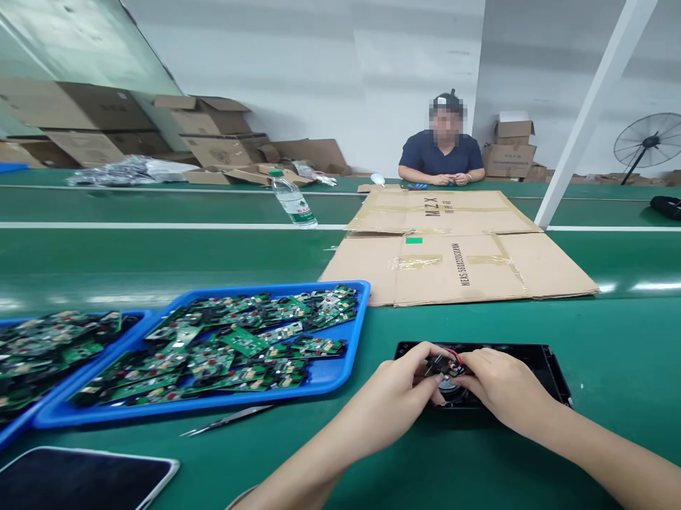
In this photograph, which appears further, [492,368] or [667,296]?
[667,296]

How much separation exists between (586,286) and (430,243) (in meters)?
0.442

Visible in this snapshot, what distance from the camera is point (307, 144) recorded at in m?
3.151

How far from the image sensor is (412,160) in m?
1.293

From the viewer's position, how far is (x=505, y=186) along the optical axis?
4.077ft

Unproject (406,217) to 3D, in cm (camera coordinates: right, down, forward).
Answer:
(21.3, -18.4, 81.6)

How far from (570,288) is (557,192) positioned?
416 millimetres

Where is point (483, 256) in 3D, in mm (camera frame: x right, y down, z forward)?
(348, 6, 517)

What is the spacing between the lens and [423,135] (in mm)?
1205

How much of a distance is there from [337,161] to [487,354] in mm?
3364

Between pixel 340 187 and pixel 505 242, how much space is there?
3.199 ft

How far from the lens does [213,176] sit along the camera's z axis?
5.145 feet

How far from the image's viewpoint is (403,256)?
0.612 m

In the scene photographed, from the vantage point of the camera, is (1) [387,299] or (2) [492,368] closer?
(2) [492,368]

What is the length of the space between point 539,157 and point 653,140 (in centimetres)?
118.0

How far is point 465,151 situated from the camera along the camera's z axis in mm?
1223

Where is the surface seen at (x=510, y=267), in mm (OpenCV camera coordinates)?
(390, 44, 455)

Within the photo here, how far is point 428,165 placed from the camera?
4.134 feet

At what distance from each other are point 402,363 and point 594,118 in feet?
2.541

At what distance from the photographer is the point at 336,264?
644mm
